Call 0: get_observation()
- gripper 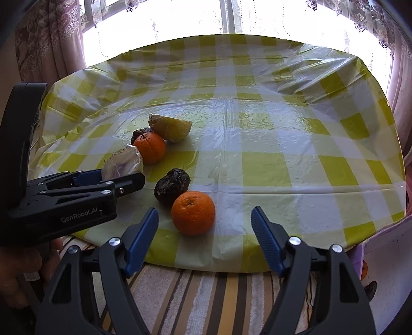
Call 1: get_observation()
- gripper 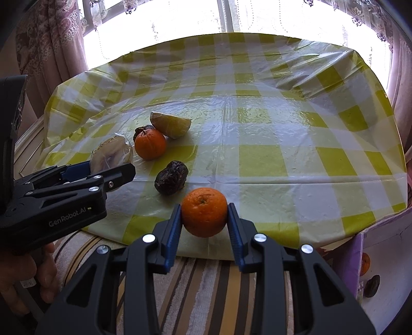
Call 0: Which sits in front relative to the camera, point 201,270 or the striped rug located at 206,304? The striped rug located at 206,304 is nearer.
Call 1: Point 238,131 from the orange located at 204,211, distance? 16.0 centimeters
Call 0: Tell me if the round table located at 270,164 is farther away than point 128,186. yes
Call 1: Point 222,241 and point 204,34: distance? approx 64.6 centimeters
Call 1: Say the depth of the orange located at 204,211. It's 10.4 centimeters away.
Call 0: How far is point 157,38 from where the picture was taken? That's 46.1 centimeters.
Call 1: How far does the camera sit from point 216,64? Maybe 44.3 centimeters.
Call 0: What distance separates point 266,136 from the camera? I'd estimate 21.9 centimeters.
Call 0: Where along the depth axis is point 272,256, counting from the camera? Maybe 7.2 centimeters.
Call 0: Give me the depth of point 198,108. Roughly 30.4 centimeters from the viewpoint.
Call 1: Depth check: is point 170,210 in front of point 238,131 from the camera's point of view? yes
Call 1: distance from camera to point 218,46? It's about 44.3 centimeters away.
